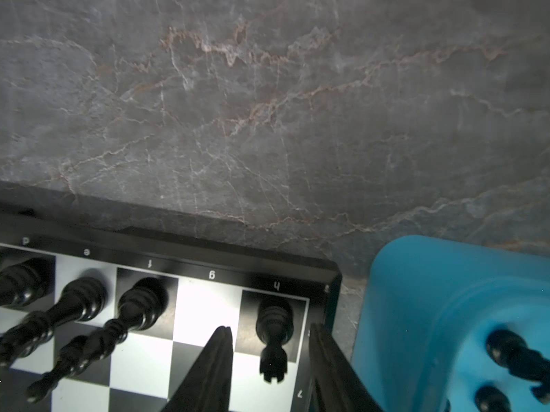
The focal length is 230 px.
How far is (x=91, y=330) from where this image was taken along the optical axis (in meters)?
0.117

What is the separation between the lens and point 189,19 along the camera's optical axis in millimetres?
113

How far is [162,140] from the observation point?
4.74 inches

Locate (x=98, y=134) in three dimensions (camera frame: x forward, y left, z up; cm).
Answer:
(12.1, 9.4, 3.6)

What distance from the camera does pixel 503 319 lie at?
0.126 m

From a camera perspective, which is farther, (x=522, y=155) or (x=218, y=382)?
(x=522, y=155)

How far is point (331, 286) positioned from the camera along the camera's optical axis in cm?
11.1

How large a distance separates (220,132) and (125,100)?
5.2 cm

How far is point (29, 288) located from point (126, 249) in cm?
4.8

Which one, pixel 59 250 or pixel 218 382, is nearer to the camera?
pixel 218 382

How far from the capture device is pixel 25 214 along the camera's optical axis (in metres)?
0.118

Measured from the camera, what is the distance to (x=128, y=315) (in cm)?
10.2

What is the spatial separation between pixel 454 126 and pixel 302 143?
75mm

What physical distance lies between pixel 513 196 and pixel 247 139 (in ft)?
0.450

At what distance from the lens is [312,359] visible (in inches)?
3.67

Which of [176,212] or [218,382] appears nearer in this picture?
[218,382]

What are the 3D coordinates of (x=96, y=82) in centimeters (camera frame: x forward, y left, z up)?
(11.7, 9.3, 6.1)

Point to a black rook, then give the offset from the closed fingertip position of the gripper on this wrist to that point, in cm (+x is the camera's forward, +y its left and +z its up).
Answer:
(274, 313), offset (1.3, -0.3, 0.3)
